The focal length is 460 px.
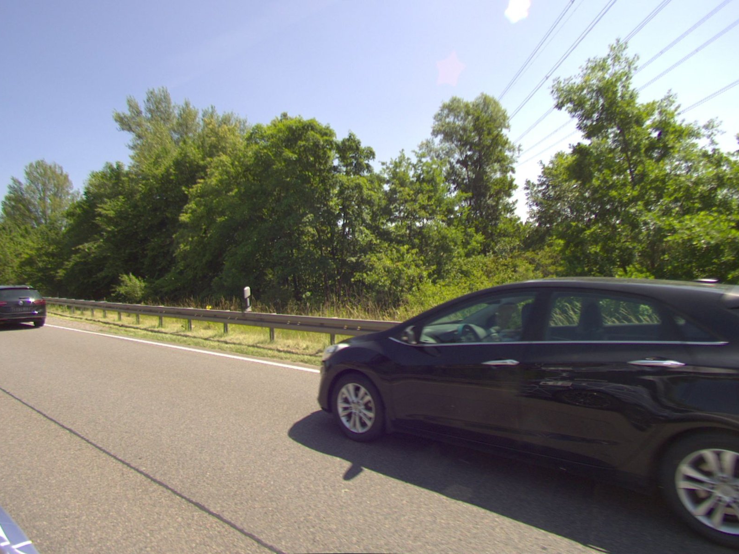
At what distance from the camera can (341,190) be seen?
21426mm

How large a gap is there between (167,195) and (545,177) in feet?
73.2

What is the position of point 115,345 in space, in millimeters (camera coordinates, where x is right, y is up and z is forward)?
(-6157, -1614, 10928)

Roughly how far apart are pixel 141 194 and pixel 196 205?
8.61 metres

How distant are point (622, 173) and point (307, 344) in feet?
33.1

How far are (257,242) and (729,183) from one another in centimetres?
1630

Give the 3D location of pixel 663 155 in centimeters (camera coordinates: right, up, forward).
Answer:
(781, 314, 1262)

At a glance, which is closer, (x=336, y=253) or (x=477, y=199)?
(x=336, y=253)

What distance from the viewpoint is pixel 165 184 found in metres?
29.8

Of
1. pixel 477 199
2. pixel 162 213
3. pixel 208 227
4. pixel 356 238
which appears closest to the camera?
pixel 356 238

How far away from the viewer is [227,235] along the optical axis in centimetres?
2235

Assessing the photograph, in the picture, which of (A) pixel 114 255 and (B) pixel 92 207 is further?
(B) pixel 92 207

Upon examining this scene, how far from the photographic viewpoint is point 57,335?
1323 cm

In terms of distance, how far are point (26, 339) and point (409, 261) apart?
40.0 ft

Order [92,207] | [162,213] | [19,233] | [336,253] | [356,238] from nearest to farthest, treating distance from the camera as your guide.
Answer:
[356,238], [336,253], [162,213], [92,207], [19,233]

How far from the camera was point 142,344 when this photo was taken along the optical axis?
1106 cm

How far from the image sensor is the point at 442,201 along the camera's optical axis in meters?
20.8

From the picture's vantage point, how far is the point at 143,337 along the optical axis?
12535mm

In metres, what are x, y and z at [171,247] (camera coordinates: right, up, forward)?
(-12.72, 1.82, 29.00)

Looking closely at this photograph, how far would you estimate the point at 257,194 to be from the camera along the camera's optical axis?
2159cm

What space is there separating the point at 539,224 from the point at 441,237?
7.57m

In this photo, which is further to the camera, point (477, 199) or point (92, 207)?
point (92, 207)

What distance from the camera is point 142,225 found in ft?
101
